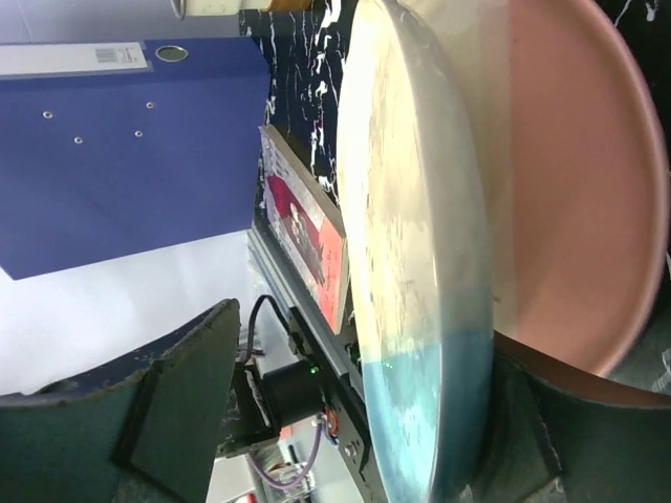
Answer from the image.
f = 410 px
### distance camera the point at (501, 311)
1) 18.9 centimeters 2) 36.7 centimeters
1

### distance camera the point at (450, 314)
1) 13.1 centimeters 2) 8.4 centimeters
2

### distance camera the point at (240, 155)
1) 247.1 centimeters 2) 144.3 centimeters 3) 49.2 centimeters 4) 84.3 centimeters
3

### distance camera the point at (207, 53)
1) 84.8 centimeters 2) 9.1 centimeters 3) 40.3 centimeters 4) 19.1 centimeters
3

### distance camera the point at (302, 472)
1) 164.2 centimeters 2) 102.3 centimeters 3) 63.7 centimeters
3

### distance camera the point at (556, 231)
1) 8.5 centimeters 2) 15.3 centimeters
2

